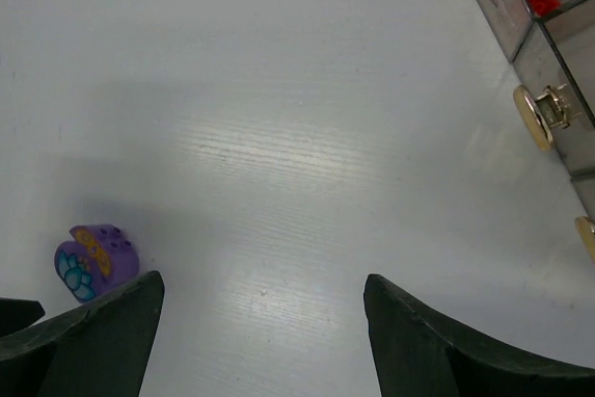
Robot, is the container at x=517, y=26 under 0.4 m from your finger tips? yes
